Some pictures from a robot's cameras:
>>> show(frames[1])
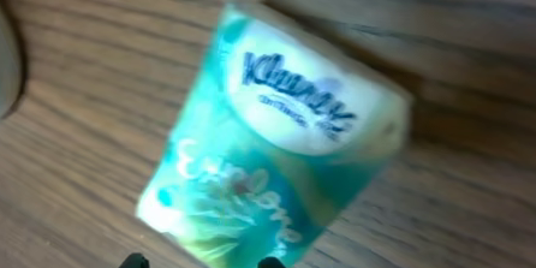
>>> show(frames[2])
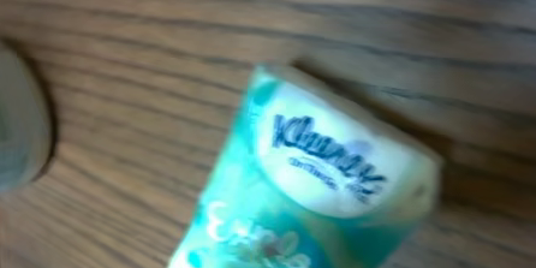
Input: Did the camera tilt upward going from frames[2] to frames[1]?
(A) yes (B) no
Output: (B) no
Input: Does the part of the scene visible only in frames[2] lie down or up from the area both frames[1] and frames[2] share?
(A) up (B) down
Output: (A) up
